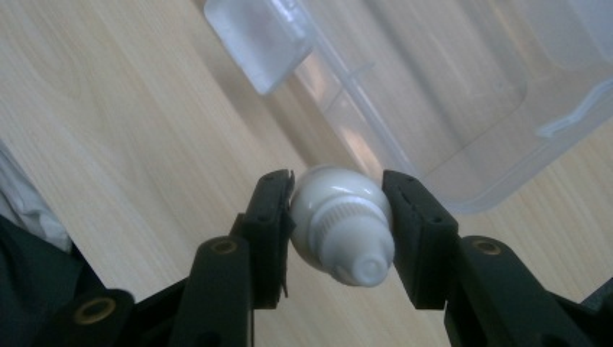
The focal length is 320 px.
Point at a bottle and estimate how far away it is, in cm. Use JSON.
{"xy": [340, 226], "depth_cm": 7.7}
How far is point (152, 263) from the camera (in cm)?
24.2
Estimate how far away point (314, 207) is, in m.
0.087
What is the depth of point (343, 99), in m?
0.263
